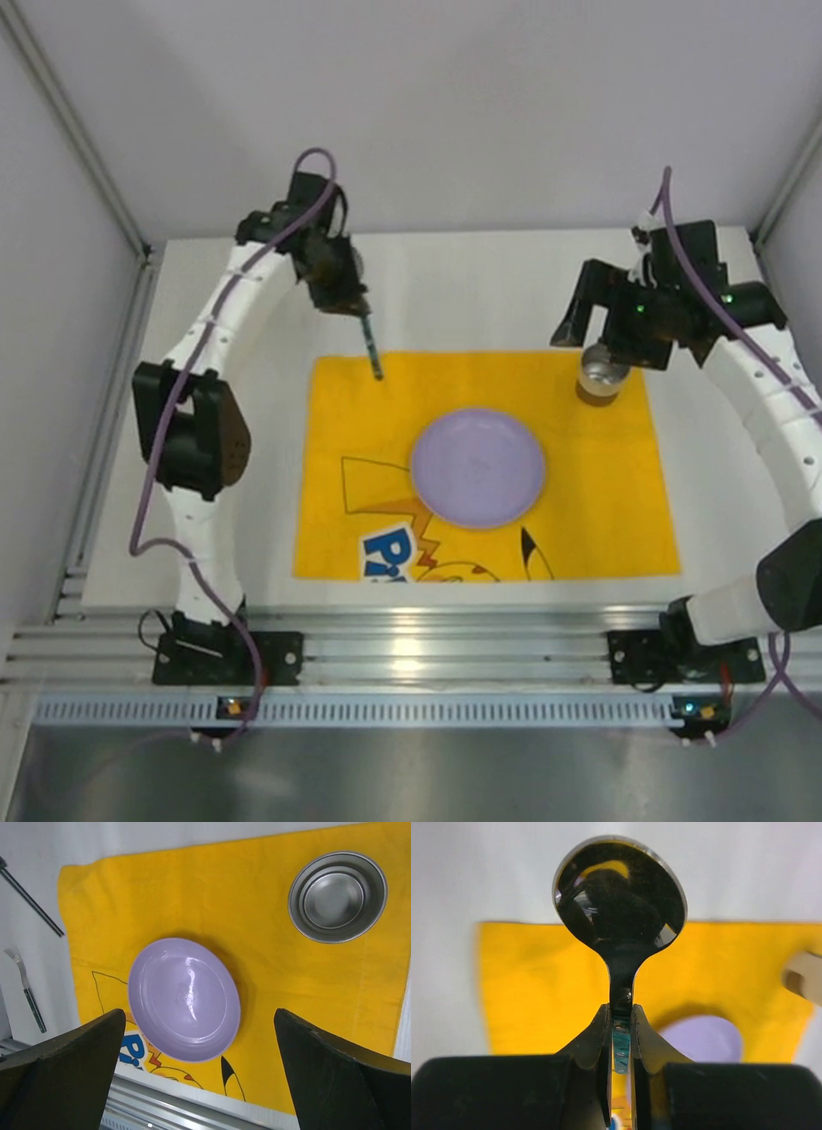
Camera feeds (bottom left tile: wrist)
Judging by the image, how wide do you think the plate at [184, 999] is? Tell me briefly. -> roughly 198mm
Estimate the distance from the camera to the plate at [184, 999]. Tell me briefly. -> About 406mm from the camera.
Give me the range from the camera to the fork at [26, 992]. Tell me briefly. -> The fork at [26, 992] sits about 600mm away.
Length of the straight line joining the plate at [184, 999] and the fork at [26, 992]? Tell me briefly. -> Best guess: 444mm.
